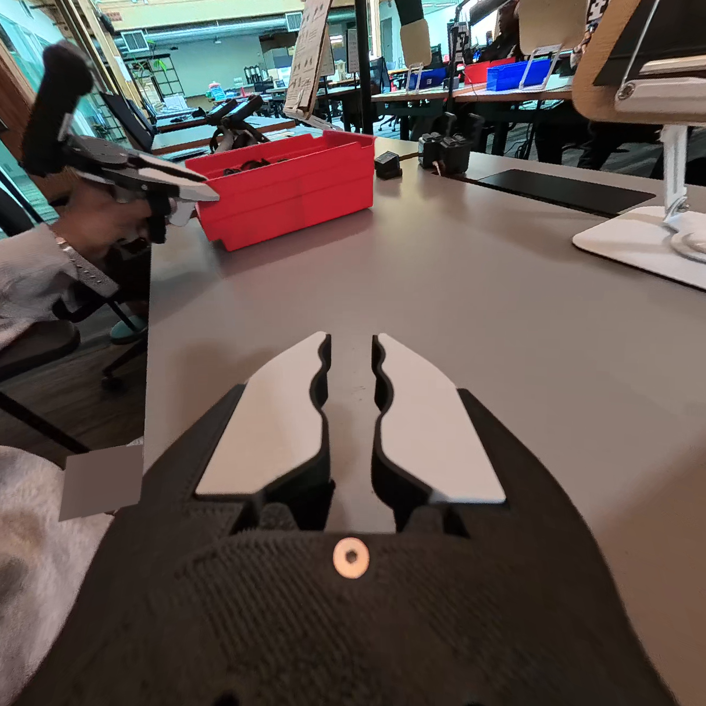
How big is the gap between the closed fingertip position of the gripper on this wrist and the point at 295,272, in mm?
277

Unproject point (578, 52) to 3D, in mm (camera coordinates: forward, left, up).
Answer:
(1714, -1303, 1742)

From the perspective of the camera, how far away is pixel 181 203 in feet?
1.242

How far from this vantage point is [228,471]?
68 mm

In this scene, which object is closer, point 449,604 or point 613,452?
point 449,604

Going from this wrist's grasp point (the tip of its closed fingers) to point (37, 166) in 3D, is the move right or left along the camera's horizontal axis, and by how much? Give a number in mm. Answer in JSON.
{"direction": "left", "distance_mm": 326}

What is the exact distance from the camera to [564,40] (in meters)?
1.397

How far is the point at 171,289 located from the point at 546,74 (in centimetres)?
237.3

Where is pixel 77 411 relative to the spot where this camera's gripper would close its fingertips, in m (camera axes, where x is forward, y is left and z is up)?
(1.113, 1.170, -0.256)

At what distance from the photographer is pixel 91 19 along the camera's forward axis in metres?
4.302

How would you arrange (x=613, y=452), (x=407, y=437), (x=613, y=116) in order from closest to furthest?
1. (x=407, y=437)
2. (x=613, y=452)
3. (x=613, y=116)

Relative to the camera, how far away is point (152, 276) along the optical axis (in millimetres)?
438

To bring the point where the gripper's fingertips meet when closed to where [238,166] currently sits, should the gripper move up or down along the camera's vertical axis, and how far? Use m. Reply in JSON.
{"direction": "up", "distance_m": 0.335}

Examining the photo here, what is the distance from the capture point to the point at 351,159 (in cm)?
45.2

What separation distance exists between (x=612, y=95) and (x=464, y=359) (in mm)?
283

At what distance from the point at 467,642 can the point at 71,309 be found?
1033mm

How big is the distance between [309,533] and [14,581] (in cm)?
24.4

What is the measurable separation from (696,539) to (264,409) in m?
0.213

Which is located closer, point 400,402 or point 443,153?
point 400,402

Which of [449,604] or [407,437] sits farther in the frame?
[407,437]

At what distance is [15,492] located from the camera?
8.26 inches

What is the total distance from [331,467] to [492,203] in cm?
49.2

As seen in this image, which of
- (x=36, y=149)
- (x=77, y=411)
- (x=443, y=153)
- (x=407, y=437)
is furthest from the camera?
(x=77, y=411)

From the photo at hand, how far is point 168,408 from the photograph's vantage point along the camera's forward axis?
24.7 centimetres

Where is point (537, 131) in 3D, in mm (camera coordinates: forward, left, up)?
(1811, -1127, 1354)

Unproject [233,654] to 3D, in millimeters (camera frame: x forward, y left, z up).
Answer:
(40, 16, -41)

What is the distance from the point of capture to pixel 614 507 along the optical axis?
15.6 cm
